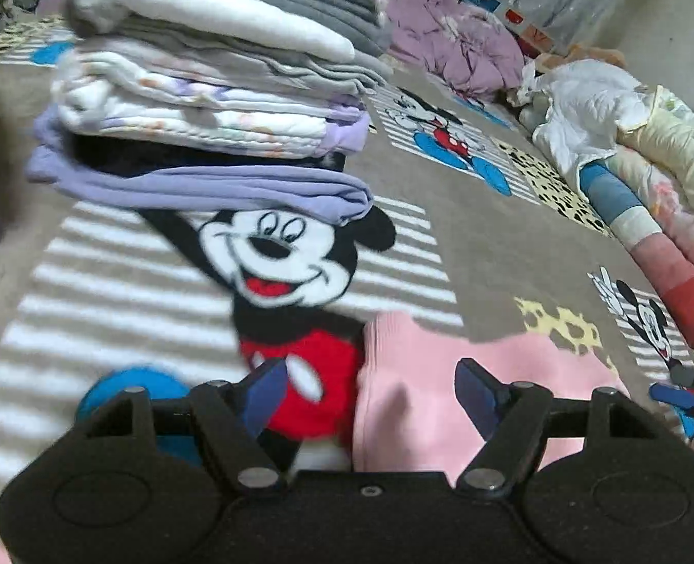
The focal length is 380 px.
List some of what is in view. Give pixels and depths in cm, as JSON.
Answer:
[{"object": "cartoon-mouse blanket", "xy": [473, 253], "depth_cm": 36.9}]

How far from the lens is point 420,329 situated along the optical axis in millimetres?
250

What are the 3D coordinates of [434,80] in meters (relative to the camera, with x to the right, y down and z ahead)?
(0.249, -0.590, 0.989)

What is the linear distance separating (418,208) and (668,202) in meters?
0.677

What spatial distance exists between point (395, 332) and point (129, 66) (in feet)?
0.772

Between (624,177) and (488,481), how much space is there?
96.8 cm

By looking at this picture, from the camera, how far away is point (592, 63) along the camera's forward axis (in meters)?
0.944

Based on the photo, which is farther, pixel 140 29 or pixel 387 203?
pixel 387 203

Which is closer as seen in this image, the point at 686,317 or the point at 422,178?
the point at 422,178

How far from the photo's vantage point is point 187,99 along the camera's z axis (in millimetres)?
210

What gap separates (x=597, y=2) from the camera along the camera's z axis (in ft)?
3.582

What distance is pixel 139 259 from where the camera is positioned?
20.6 cm

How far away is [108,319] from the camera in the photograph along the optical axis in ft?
0.568

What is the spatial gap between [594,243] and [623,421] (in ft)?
2.185

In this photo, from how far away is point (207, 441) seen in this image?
73 mm

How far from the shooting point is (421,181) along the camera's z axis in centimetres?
43.4

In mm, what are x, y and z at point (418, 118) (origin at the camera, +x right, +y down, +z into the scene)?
(123, -289, 626)

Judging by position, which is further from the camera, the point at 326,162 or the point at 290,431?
the point at 326,162
